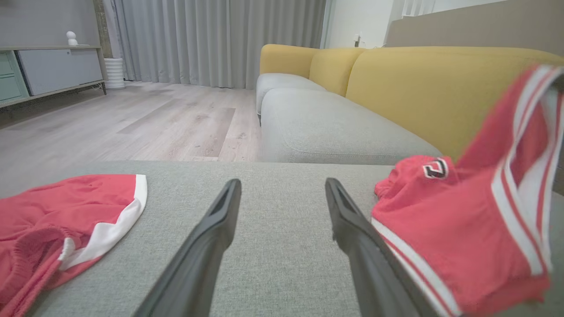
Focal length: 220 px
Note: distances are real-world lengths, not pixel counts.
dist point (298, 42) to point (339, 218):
382.0 centimeters
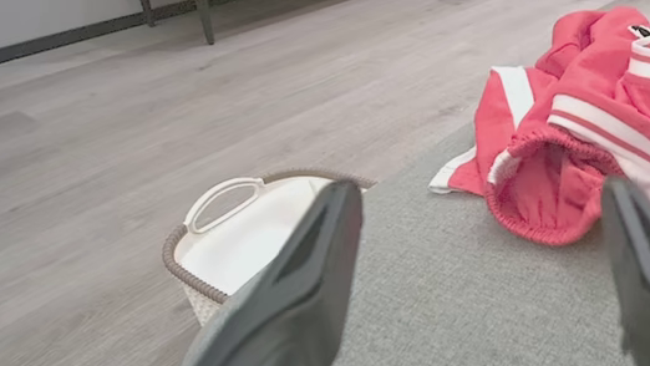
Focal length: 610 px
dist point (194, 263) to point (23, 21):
145.9 centimeters
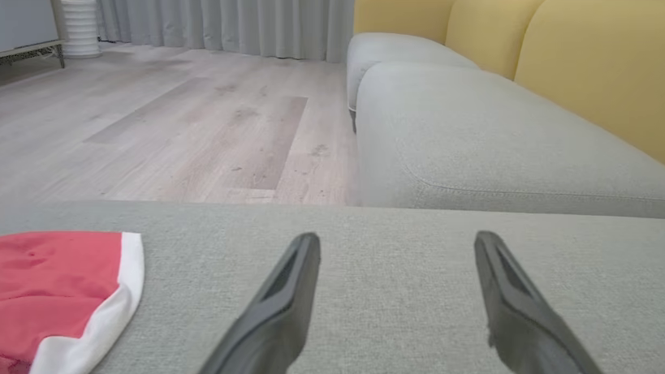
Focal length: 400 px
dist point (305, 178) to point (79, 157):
74.4 centimeters
